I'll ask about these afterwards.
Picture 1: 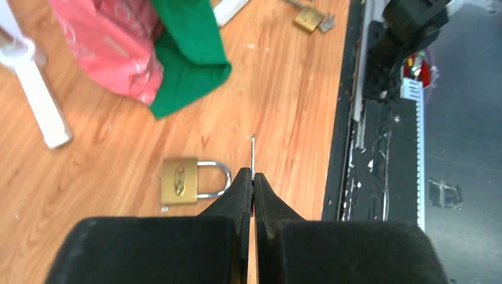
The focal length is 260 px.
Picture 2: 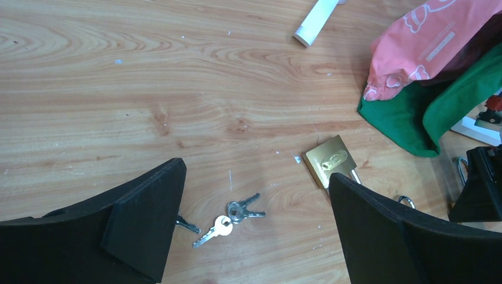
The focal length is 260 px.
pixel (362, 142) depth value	0.379 meters
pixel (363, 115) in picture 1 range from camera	0.456 meters
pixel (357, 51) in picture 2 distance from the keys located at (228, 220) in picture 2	0.365 meters
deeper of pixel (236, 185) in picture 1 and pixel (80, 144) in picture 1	Pixel (80, 144) in picture 1
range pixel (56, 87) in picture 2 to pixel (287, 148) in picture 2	0.252 meters
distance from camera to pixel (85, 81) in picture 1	0.424 meters
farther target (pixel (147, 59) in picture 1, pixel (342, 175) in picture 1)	Pixel (342, 175) in picture 1
